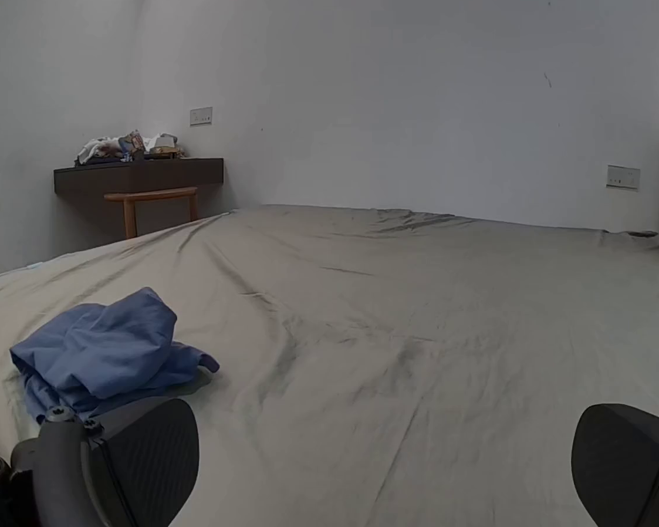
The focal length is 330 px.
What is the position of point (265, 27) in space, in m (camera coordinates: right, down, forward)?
(-0.394, -1.233, 1.476)

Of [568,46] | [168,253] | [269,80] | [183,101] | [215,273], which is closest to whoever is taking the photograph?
[215,273]

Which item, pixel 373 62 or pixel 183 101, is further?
pixel 183 101

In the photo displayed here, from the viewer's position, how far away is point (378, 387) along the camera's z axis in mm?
323

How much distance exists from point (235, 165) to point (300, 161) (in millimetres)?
406

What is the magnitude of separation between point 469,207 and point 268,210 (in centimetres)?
88.8

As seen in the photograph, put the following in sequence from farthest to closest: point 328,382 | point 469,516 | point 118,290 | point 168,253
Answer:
point 168,253, point 118,290, point 328,382, point 469,516

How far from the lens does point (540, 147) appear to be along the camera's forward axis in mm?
1162

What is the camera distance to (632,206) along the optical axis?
3.427 ft

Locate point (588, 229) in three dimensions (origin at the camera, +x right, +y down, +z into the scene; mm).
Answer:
(1113, -131, 1144)

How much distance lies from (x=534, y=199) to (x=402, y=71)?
820 mm

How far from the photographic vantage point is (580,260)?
71.4 centimetres

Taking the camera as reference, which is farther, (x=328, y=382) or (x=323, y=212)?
(x=323, y=212)

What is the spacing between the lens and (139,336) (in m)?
0.292

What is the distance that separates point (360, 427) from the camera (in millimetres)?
271

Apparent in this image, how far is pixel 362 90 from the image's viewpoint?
4.551 ft

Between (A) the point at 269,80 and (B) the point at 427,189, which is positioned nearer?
(B) the point at 427,189

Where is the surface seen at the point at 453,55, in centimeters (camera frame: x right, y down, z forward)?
(51.1, -91.1, 119.4)

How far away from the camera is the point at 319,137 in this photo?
1.525 meters

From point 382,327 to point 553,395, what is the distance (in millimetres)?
237

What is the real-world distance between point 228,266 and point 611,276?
88.2 centimetres

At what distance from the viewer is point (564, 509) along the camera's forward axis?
6.02 inches

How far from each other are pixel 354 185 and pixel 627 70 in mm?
1423
